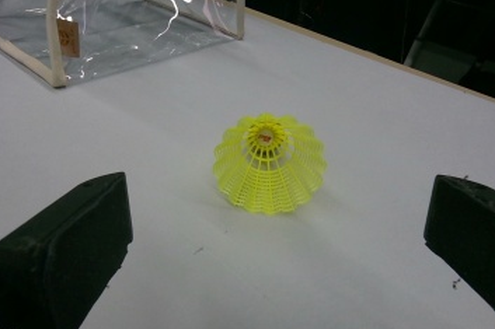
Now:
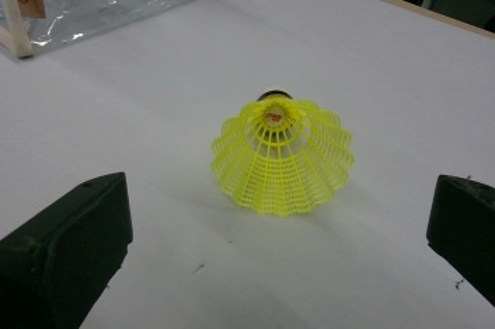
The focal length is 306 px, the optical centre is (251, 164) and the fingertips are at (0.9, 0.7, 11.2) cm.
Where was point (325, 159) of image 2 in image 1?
[305, 168]
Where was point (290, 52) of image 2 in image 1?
[279, 87]
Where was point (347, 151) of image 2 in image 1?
[321, 159]
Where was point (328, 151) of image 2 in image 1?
[307, 161]
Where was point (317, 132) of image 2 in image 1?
[299, 147]
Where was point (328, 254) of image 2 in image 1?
[308, 244]
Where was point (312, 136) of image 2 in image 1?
[295, 151]
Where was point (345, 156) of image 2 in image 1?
[320, 162]
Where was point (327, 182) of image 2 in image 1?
[306, 186]
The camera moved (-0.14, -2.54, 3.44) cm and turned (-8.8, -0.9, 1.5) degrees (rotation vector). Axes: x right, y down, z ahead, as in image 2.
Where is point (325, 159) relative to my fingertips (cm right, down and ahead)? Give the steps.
Same point in image 1: (305, 168)
Lens distortion: small
With the camera's turn undone = (305, 168) rotated by (8.8, 0.9, -1.5) degrees = (310, 119)
Shift in y = 119 - 159 = -40 px
Pixels from centre = 119 - 164 = -45 px
Depth = (focal length * move down - pixels from centre * move ahead) / shift = (306 * (-2.54) - (-45) * 3.44) / (-40) = (-777.24 - (-154.8)) / (-40) = -622.44 / (-40) = 15.6 cm
Right of the camera = (x - centre x) * depth / focal length = (325 - 251) * 15.6 / 306 = 3.8 cm
Down from the camera = (y - centre y) * depth / focal length = (159 - 164) * 15.6 / 306 = -0.3 cm
From the fingertips = (right, down, depth) - fingertips = (3.8, -0.3, 15.6) - (0.9, 0.7, 11.2) = (2.9, -1.0, 4.4) cm
Between the fingers? no
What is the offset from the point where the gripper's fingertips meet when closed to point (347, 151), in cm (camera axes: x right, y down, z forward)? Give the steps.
Same point in image 1: (321, 159)
Lens distortion: small
With the camera's turn undone = (321, 159) rotated by (8.8, 0.9, -1.5) degrees = (326, 109)
Shift in y = 109 - 151 = -42 px
Pixels from centre = 109 - 164 = -55 px
Depth = (focal length * move down - pixels from centre * move ahead) / shift = (306 * (-2.54) - (-55) * 3.44) / (-42) = (-777.24 - (-189.2)) / (-42) = -588.04 / (-42) = 14.0 cm
Right of the camera = (x - centre x) * depth / focal length = (347 - 251) * 14.0 / 306 = 4.4 cm
Down from the camera = (y - centre y) * depth / focal length = (151 - 164) * 14.0 / 306 = -0.6 cm
From the fingertips = (right, down, depth) - fingertips = (4.4, -0.6, 14.0) - (0.9, 0.7, 11.2) = (3.5, -1.3, 2.8) cm
Between the fingers? no
